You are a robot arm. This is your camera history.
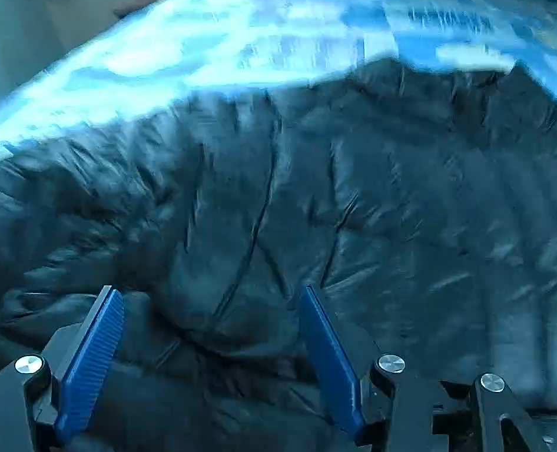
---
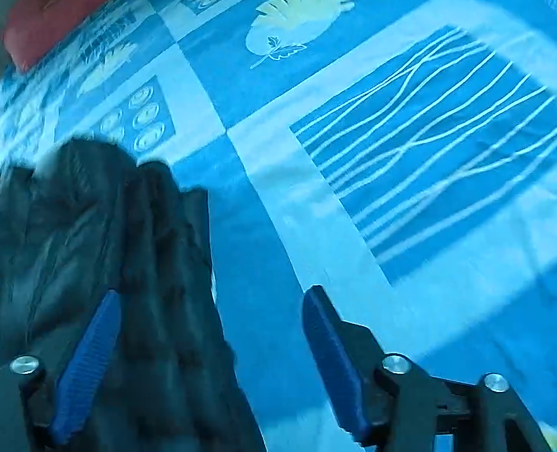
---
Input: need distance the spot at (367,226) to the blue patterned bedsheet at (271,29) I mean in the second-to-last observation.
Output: 41.6 cm
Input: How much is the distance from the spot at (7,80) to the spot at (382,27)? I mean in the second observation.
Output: 149.4 cm
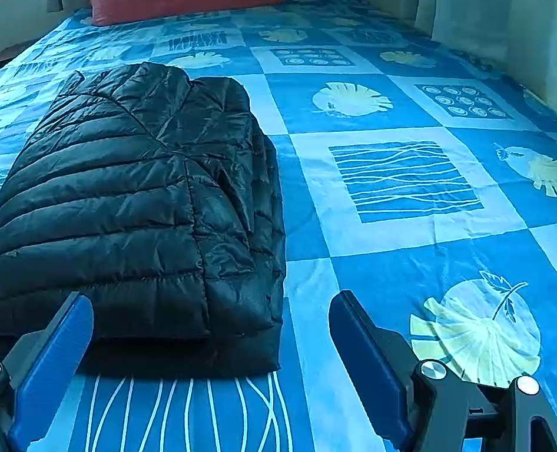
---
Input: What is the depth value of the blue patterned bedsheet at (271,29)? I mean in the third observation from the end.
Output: 49.6 cm
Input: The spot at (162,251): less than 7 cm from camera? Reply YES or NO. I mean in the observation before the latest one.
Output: NO
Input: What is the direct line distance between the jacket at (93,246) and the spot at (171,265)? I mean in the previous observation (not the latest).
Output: 4.2 cm
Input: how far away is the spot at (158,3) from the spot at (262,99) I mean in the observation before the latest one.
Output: 48.4 cm
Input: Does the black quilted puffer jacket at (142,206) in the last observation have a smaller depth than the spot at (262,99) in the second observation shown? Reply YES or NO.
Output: YES
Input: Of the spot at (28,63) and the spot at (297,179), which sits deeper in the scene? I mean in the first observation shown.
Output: the spot at (28,63)
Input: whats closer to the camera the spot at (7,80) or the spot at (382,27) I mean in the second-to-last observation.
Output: the spot at (382,27)
